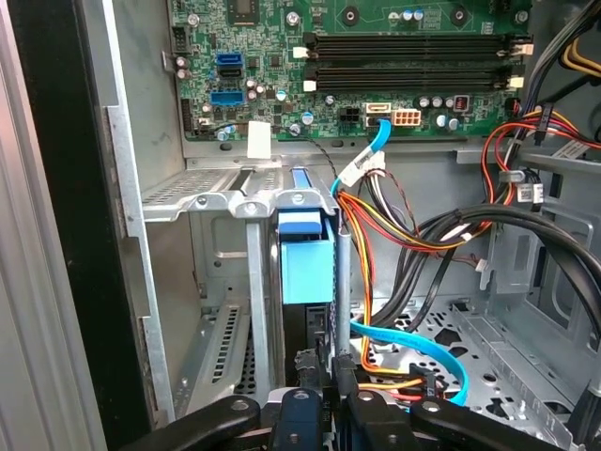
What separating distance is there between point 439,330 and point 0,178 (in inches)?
14.77

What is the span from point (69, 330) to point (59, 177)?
0.273 meters

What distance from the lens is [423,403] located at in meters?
0.104

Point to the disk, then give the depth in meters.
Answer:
[307, 255], 0.152 meters

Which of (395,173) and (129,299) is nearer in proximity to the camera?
(129,299)

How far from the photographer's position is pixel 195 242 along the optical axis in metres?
0.310

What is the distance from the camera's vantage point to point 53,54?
0.110 meters

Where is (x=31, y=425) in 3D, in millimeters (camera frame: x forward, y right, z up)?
(361, -264, -191)

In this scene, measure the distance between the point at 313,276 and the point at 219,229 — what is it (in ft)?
0.566

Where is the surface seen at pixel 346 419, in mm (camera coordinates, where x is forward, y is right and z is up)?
(111, 14, -57)

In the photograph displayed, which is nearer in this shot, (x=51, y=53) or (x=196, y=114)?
(x=51, y=53)

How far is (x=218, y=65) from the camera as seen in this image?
0.840ft

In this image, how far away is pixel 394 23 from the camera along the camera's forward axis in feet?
0.840

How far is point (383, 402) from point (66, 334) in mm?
332

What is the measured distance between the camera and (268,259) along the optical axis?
0.161 metres

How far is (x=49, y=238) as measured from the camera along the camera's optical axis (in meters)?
0.309

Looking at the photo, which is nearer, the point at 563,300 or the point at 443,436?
the point at 443,436

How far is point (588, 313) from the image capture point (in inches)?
7.74
